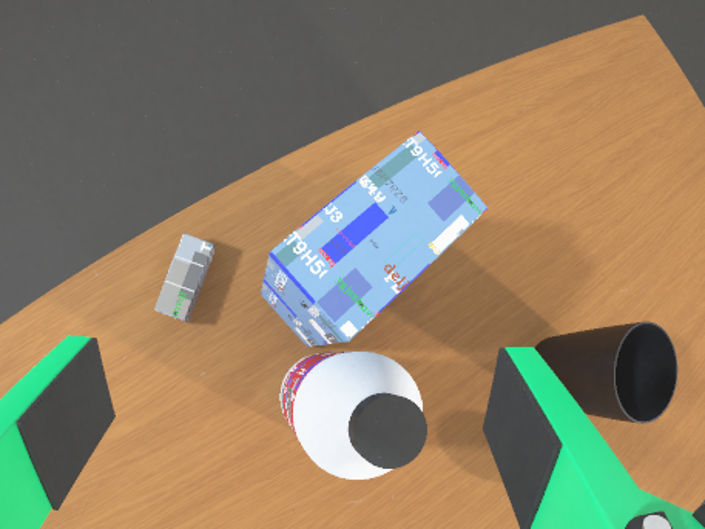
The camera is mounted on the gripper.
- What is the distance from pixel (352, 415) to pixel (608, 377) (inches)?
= 7
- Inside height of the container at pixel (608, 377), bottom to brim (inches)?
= 4
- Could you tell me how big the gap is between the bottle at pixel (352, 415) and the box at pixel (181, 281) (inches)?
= 3
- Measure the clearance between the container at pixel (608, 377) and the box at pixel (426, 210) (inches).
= 5
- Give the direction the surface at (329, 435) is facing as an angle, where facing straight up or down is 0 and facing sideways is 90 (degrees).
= 59
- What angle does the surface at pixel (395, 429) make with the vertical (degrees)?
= 90
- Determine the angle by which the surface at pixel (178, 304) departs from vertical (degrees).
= 90
